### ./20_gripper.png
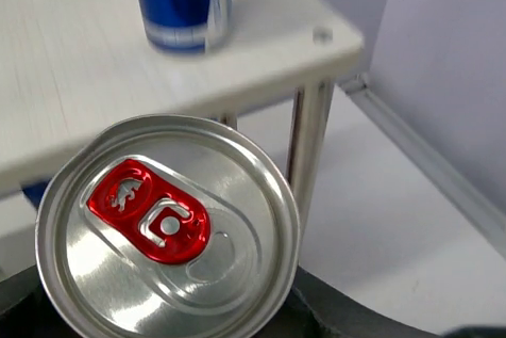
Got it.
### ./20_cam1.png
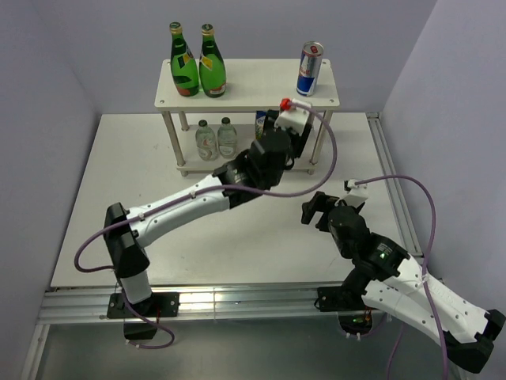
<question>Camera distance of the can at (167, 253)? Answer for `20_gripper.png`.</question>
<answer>8.7 centimetres</answer>
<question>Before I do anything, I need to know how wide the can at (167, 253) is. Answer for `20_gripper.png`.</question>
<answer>5.5 centimetres</answer>
